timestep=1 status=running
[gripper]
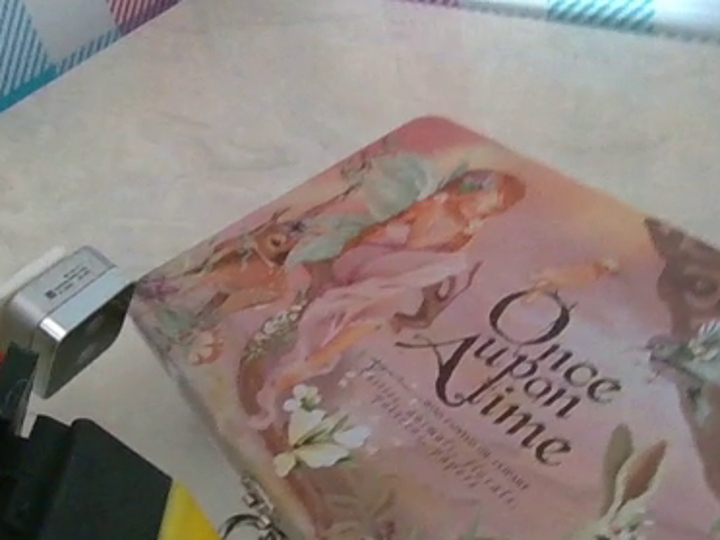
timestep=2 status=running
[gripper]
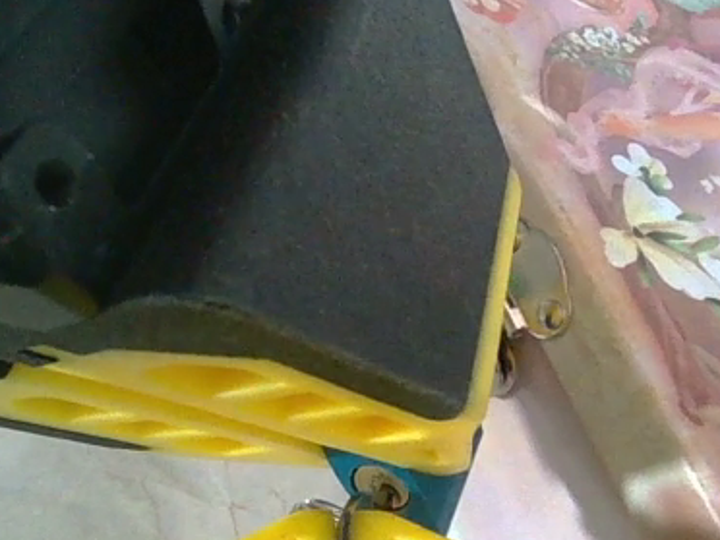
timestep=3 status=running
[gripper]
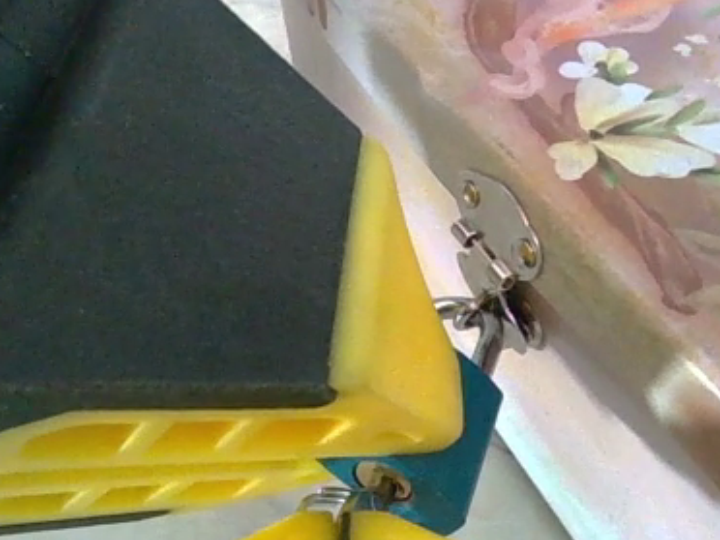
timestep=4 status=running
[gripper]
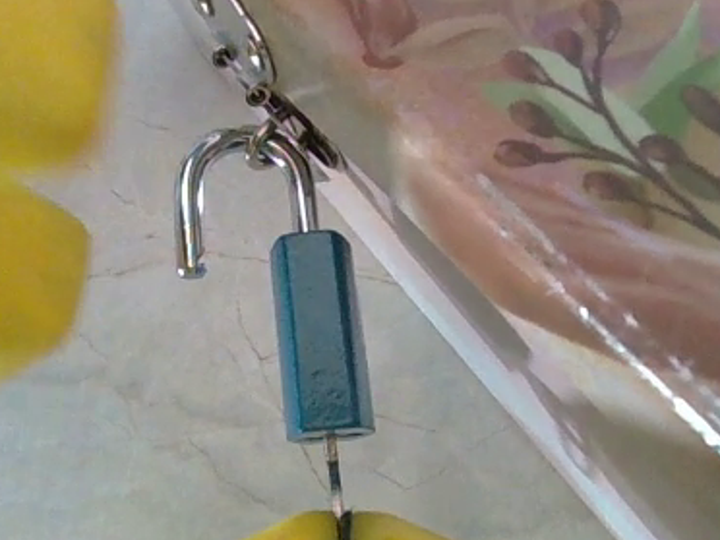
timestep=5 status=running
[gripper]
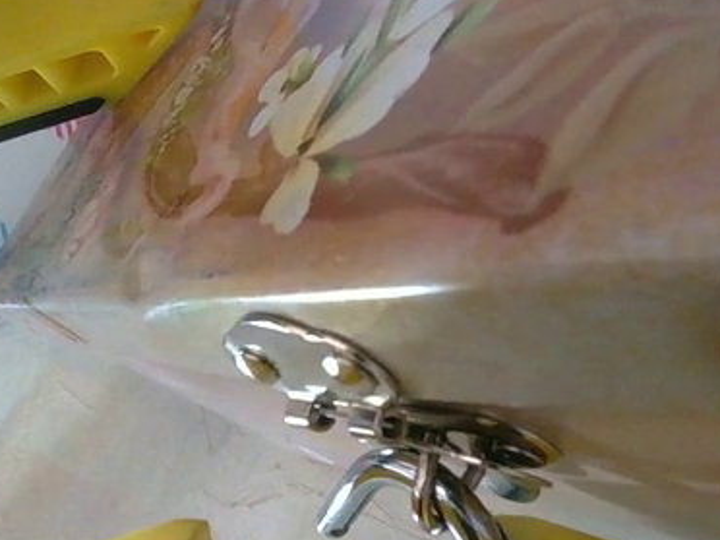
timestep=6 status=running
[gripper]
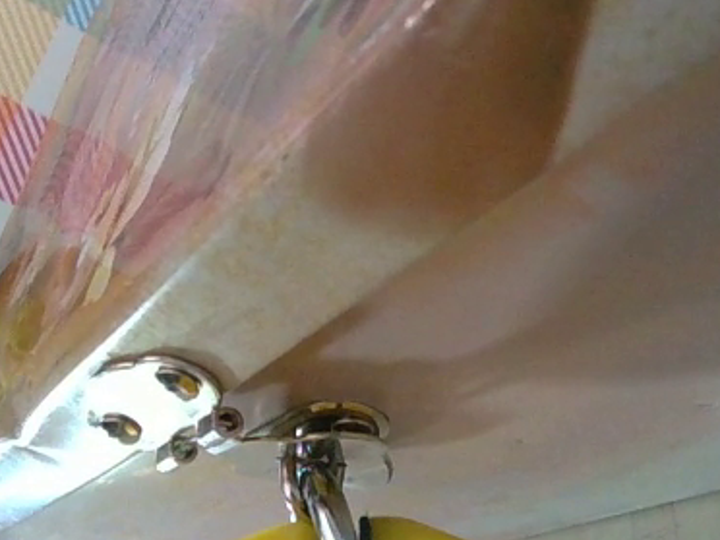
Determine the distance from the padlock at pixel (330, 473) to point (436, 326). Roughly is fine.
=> A straight line from the padlock at pixel (330, 473) to point (436, 326) would be 3 centimetres long.
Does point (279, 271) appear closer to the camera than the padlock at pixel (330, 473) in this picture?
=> Yep.
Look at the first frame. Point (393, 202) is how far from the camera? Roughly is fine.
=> The distance between the lens and point (393, 202) is 33 centimetres.
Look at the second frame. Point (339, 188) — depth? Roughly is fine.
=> The estimated depth of point (339, 188) from the camera is 6 centimetres.
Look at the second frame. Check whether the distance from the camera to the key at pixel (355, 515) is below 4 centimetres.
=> Nope.
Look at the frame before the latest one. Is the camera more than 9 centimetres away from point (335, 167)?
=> Nope.
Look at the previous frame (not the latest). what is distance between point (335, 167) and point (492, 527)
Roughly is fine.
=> Measured point to point, point (335, 167) and point (492, 527) are 4 centimetres apart.
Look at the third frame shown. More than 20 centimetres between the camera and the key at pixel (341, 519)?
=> Nope.
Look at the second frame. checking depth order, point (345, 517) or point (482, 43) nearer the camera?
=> Of the two, point (345, 517) and point (482, 43), the one nearest the camera is point (345, 517).
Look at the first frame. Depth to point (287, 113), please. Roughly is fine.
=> From where the picture was taken, point (287, 113) is about 58 centimetres away.
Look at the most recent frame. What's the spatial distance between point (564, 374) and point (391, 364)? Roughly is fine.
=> As the crow flies, point (564, 374) to point (391, 364) is 2 centimetres.
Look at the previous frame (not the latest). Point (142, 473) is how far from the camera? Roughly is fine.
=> The z-distance from the camera to point (142, 473) is 26 centimetres.
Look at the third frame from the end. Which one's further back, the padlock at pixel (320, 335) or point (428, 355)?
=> Comparing the padlock at pixel (320, 335) with point (428, 355), the object at greater depth is point (428, 355).
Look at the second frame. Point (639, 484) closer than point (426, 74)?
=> Nope.
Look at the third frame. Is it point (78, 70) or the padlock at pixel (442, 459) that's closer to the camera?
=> Point (78, 70) and the padlock at pixel (442, 459) differ in depth, and the closer of them is point (78, 70).
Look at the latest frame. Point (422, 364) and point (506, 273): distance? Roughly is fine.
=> The direct distance between point (422, 364) and point (506, 273) works out to 2 centimetres.
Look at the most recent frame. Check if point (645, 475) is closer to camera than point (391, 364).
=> Nope.
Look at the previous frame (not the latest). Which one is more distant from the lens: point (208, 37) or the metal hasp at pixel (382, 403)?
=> From the camera's viewpoint, the farther of point (208, 37) and the metal hasp at pixel (382, 403) is point (208, 37).
